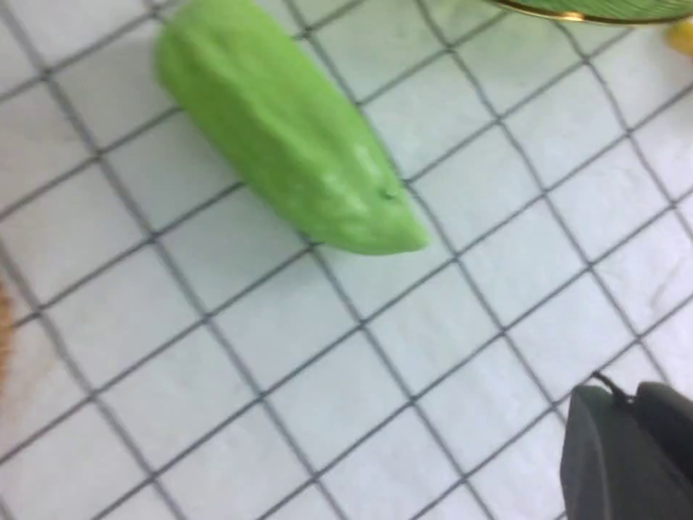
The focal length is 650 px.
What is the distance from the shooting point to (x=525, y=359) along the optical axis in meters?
0.287

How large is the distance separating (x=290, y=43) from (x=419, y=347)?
0.445ft

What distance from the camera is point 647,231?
0.990ft

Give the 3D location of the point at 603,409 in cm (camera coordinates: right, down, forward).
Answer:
(4.1, 2.4, 10.2)

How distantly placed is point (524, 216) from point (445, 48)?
0.086m

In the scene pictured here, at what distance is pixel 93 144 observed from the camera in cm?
27.8

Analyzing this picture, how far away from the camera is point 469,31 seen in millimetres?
305

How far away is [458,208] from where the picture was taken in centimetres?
29.2

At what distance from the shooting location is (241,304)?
0.275 meters

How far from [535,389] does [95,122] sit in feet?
0.725

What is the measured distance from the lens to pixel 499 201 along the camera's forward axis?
0.968 ft

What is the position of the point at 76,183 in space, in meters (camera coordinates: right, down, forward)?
(-0.112, -0.031, 0.274)

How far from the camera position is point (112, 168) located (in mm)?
277

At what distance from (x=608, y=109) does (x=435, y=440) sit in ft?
0.572
